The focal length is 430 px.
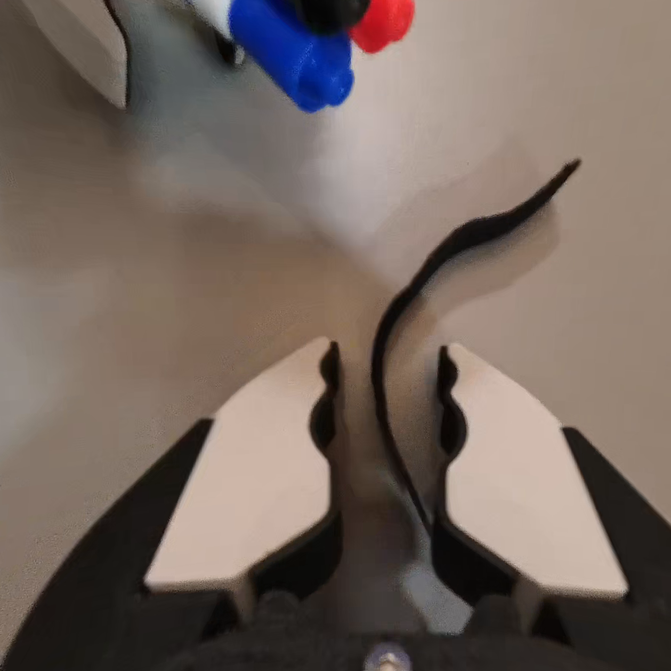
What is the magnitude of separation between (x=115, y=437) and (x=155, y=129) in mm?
111

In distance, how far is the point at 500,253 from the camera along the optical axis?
154 mm

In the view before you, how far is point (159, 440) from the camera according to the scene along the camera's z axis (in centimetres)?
14.6

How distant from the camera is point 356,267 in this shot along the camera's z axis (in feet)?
0.514

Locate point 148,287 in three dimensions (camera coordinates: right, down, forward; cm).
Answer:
(-6.2, -1.5, 15.9)

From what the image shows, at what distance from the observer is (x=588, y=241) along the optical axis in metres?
0.153

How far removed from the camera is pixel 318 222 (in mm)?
162

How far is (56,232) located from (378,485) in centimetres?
14.0

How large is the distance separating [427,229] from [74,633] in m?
0.144

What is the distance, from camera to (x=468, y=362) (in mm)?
114

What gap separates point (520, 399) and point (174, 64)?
17.5 centimetres

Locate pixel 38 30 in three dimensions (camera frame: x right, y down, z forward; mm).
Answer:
(-106, -111, 186)

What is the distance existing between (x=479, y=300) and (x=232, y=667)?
0.131m

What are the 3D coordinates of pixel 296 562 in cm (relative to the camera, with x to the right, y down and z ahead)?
(-0.6, 3.7, 6.7)

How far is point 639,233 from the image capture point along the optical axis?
0.501 ft

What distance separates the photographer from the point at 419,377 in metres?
0.146

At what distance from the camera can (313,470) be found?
0.082 meters
